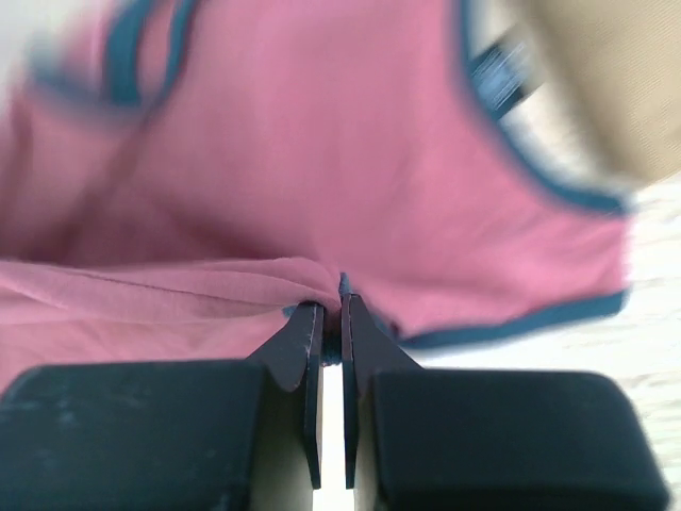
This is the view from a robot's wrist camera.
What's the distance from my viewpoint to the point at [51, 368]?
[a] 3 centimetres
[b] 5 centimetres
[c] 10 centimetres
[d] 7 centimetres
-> [a]
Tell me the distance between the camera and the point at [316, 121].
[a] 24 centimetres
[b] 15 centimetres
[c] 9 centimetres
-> [a]
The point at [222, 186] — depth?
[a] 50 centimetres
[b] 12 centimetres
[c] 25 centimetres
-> [c]
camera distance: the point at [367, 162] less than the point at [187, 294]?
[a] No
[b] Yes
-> [a]
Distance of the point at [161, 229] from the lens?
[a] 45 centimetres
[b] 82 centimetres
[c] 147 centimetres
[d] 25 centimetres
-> [d]
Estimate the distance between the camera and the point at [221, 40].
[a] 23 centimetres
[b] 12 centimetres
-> [a]
